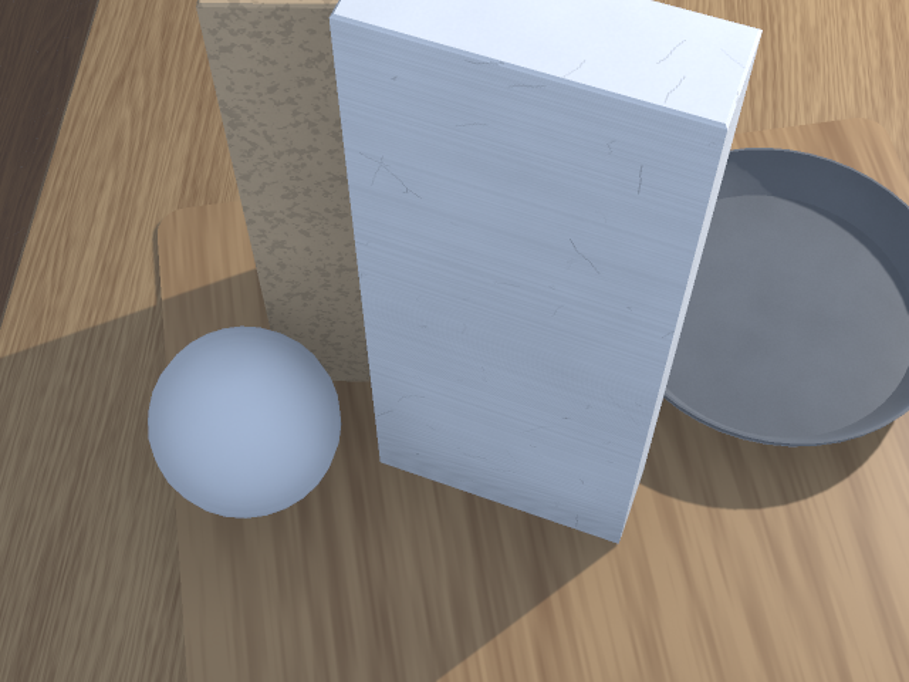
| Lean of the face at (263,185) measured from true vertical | 0 degrees |
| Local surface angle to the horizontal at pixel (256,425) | 35 degrees |
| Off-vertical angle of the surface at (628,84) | 90 degrees |
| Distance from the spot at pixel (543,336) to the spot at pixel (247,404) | 4.4in |
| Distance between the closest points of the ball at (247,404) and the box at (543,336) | 0.5in |
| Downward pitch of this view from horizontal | 59 degrees |
